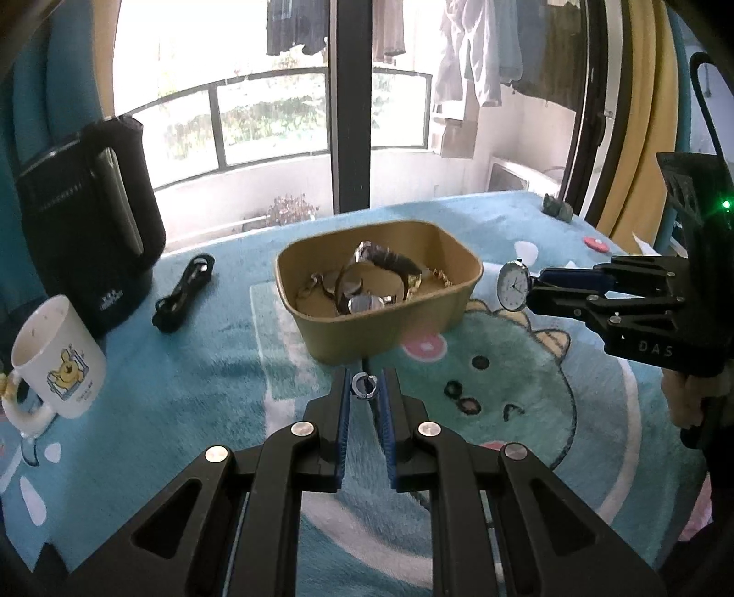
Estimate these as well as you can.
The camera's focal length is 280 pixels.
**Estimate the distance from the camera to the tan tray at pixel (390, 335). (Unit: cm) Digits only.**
20.2

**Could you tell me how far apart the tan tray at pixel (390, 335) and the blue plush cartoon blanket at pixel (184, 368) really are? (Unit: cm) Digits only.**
17.3

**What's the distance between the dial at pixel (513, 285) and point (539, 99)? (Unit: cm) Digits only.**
175.5

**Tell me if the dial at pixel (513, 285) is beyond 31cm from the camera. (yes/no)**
no

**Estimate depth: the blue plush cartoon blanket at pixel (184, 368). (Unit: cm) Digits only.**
19.8

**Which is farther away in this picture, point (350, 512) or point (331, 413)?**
point (350, 512)

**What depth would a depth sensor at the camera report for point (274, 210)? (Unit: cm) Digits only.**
152.6

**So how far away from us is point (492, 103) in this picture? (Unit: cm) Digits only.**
83.5

